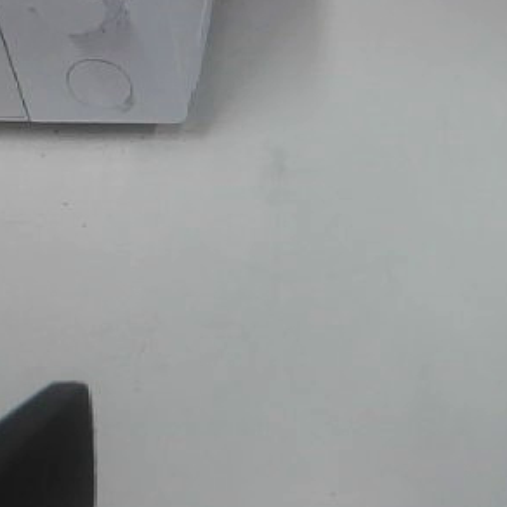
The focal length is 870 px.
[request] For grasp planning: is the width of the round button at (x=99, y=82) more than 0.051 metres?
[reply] no
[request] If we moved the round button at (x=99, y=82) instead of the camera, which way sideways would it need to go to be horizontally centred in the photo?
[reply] right
